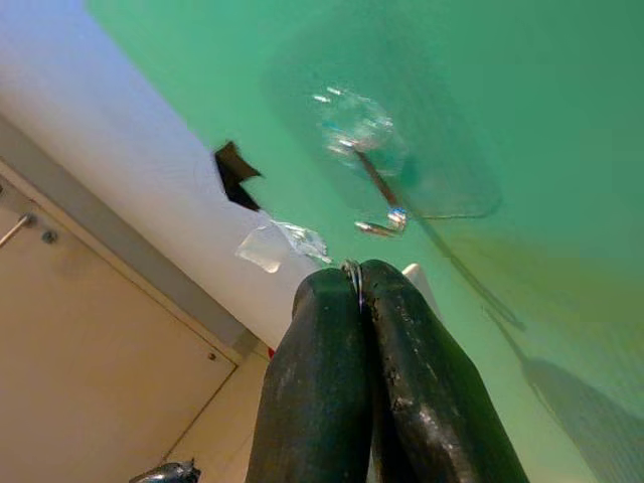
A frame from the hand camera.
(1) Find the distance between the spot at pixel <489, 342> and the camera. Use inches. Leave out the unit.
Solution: 5.8
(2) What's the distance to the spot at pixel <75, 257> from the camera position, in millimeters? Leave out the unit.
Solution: 921
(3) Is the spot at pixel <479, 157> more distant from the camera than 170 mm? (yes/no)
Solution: no
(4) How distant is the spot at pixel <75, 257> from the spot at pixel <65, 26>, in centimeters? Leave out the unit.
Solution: 87.4
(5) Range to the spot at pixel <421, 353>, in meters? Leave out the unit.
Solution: 0.064
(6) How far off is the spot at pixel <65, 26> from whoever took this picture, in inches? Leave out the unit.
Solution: 7.2
